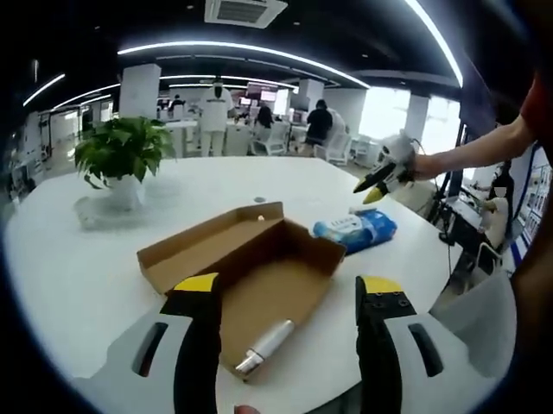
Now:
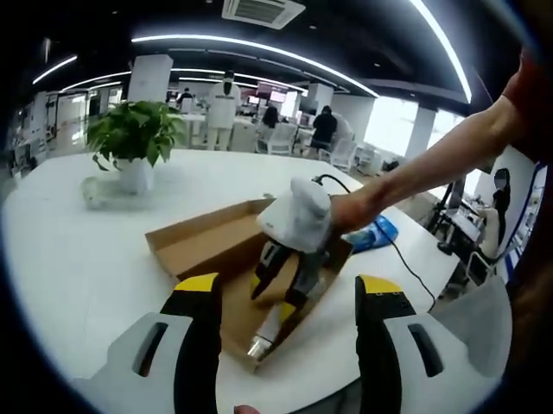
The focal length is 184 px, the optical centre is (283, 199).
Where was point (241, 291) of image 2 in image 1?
[236, 301]
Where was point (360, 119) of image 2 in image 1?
[353, 111]
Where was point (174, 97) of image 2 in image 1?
[166, 104]
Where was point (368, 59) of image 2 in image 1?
[355, 50]
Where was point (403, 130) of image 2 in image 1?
[397, 119]
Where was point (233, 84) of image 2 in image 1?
[223, 87]
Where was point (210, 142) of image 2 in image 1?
[204, 148]
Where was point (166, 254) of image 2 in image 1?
[156, 271]
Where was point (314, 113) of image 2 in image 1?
[306, 109]
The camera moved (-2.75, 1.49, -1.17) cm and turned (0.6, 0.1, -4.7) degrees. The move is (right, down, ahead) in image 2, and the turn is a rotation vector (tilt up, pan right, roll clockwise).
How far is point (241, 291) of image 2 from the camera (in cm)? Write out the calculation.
Match in image 1: (236, 301)
Lens distortion: too large to triangulate
Depth by eye ≈ 29.0 cm
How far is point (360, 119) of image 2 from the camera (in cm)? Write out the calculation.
Match in image 1: (353, 111)
Lens distortion: too large to triangulate
Depth by eye ≈ 547.2 cm
